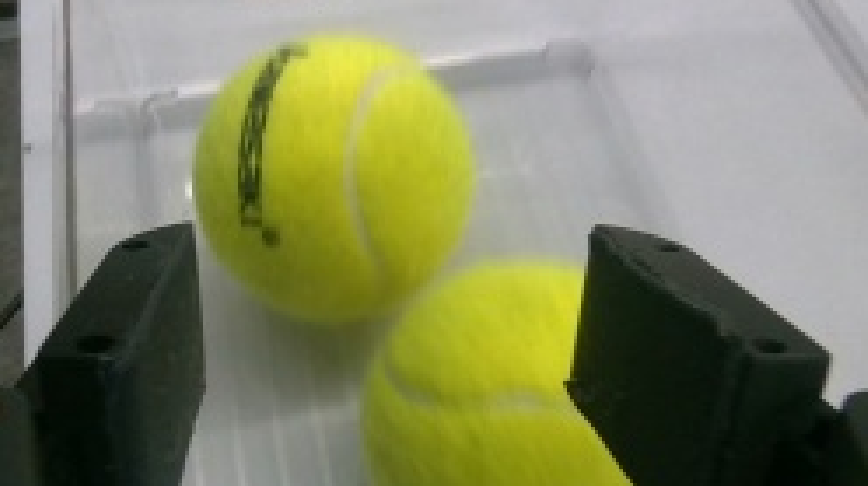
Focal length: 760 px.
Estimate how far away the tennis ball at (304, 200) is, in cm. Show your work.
True span ≈ 6.3 cm
Edges: (229, 266), (438, 84)
Span in pixels = √((438 - 229)² + (266 - 84)²) = 277 px
Depth = focal length × true span / span in pixels = 760 × 6.3 / 277 = 17.3 cm
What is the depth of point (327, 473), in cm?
18.2
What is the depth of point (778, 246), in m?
0.214
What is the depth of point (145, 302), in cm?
8.9
